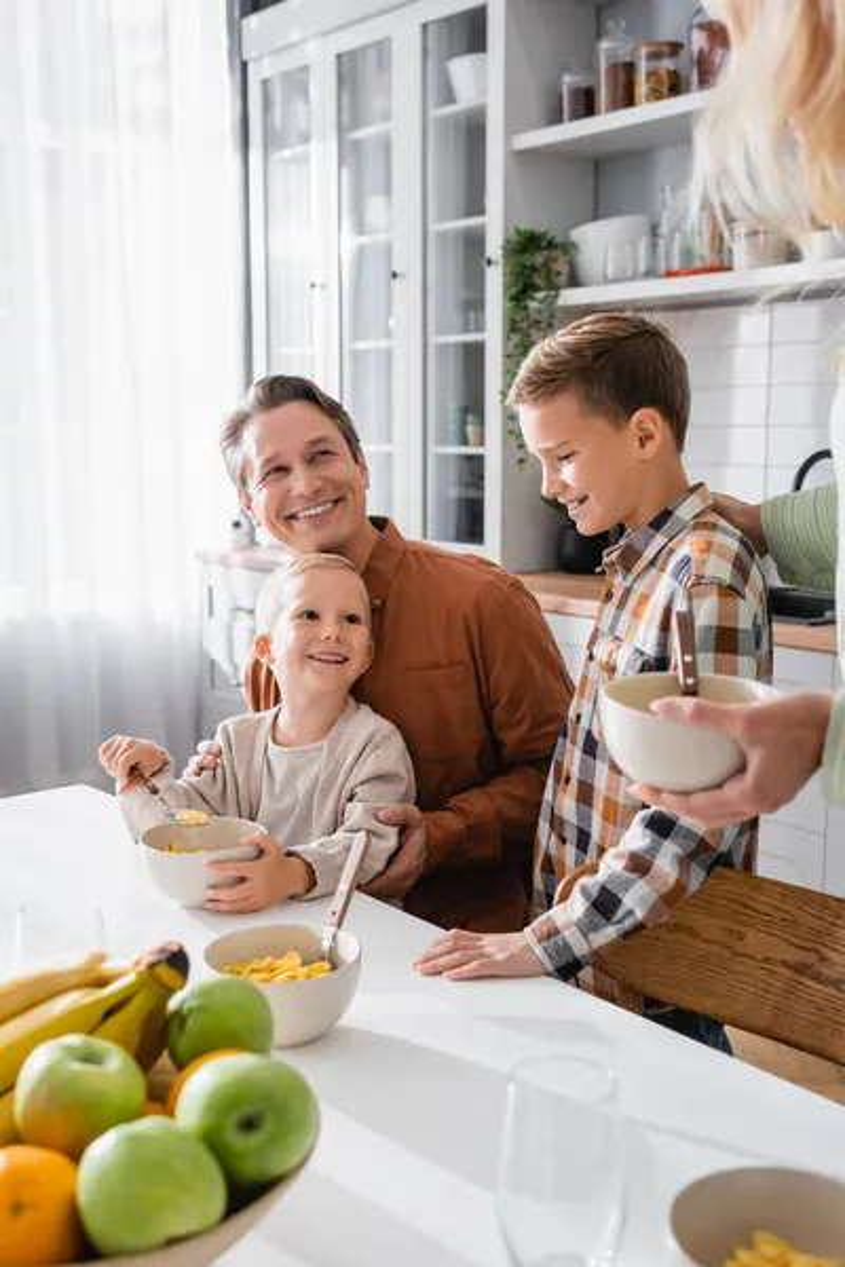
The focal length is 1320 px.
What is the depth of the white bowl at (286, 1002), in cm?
109.5
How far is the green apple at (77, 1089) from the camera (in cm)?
68.2
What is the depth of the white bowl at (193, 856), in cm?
138.8
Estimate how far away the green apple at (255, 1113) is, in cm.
67.2
